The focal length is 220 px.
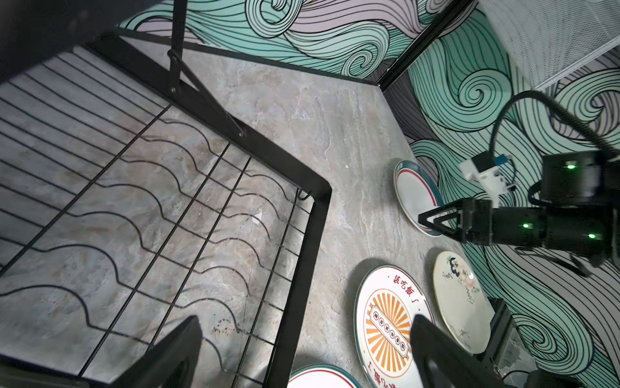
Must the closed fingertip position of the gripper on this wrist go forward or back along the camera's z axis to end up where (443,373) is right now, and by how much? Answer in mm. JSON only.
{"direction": "back", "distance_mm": 22}

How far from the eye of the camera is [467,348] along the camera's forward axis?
0.456 meters

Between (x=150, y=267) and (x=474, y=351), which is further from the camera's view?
(x=474, y=351)

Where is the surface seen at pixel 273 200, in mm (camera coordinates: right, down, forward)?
(-50, 5, 343)

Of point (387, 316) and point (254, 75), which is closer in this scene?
point (387, 316)

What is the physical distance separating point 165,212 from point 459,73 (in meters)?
0.762

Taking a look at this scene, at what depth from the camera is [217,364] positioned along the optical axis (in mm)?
235

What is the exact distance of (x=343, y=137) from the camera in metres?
0.513

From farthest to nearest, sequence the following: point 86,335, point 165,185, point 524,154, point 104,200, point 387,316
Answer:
point 524,154
point 387,316
point 165,185
point 104,200
point 86,335

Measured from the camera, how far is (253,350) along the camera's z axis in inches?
10.02

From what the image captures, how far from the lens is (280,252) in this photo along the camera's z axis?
12.46 inches

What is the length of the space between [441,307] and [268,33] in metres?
0.648

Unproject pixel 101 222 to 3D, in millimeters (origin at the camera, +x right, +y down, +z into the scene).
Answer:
(-210, 23, 223)

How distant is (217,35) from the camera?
423 mm

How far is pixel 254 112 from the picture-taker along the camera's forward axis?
40.1cm

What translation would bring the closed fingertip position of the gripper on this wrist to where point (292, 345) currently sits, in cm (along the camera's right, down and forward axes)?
(-1.4, 9.2, 12.9)

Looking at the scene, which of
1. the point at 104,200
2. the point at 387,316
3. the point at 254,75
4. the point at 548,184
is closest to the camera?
the point at 104,200

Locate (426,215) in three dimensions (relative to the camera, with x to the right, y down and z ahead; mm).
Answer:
(215, 29, 385)

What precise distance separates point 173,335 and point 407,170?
2.014 ft

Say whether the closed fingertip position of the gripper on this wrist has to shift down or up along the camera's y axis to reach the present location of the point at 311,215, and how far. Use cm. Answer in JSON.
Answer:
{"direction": "up", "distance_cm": 2.4}

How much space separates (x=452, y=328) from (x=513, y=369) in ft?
0.779

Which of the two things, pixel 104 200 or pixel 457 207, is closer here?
pixel 104 200

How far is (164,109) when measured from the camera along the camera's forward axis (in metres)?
0.295

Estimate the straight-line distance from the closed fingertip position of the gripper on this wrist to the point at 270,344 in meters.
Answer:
0.208

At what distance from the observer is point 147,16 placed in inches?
13.73

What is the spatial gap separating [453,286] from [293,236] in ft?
1.430

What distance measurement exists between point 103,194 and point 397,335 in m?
0.461
